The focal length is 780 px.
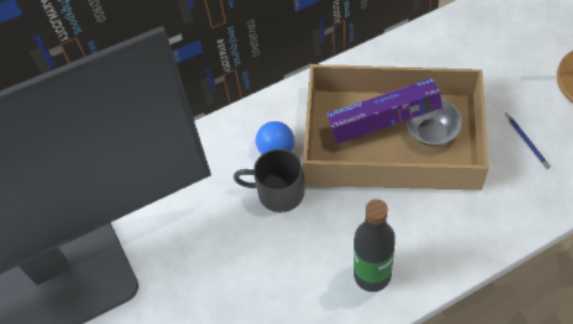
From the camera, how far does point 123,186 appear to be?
1133 mm

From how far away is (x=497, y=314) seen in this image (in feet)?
6.730

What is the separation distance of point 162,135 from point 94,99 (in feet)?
0.455

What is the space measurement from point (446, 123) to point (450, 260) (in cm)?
25.8

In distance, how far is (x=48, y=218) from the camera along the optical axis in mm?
1110

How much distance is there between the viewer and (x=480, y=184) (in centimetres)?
127.2

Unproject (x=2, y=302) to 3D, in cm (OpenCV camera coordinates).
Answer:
(-43.2, 21.6, 124.4)

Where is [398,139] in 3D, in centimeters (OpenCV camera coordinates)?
(19.6, -4.0, 134.9)

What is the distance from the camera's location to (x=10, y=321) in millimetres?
1227

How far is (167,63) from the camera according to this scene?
971mm

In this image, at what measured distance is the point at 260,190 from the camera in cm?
125.5

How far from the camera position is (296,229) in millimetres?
1279

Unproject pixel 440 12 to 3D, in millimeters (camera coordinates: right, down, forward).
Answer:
(300, -292, 1492)

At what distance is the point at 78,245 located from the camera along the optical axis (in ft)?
4.210
